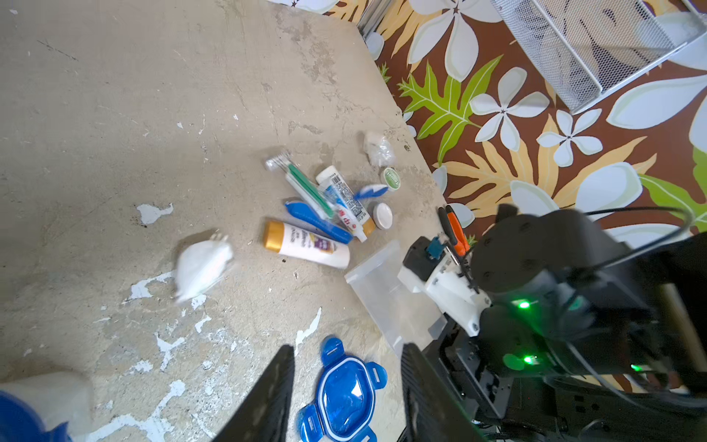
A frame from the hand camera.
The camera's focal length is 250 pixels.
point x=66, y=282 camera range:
21.0 centimetres
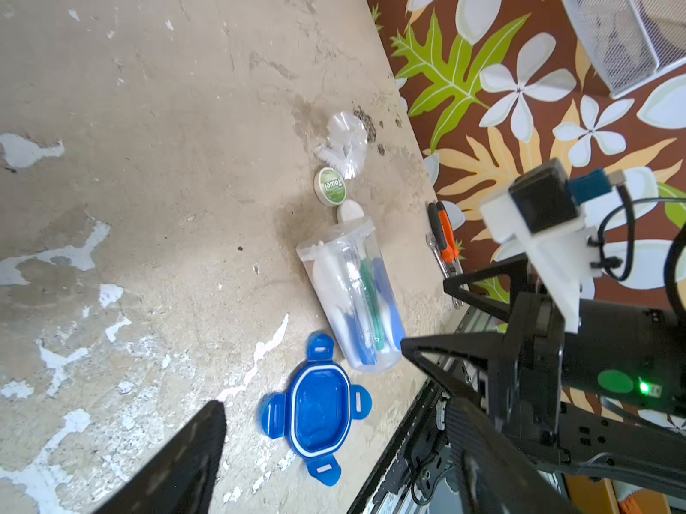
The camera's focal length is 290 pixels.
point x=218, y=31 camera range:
29.9 centimetres
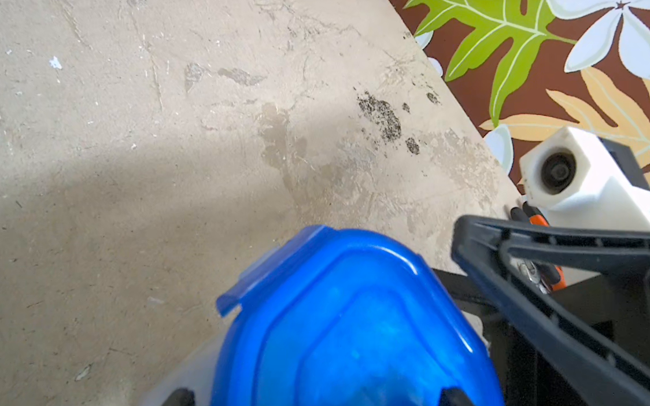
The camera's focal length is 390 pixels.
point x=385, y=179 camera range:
36.0 centimetres
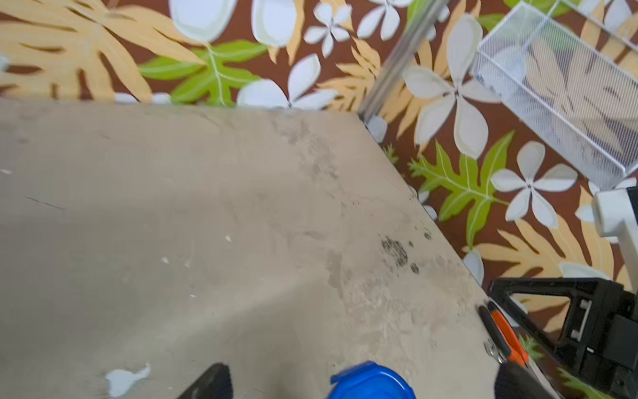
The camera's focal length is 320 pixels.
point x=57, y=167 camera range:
38.6 centimetres
